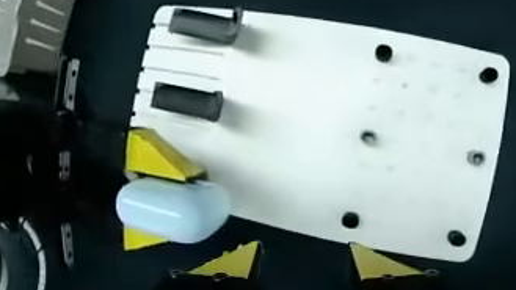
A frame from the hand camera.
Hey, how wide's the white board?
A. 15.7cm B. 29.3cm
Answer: A. 15.7cm
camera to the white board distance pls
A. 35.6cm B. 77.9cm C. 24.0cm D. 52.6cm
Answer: C. 24.0cm
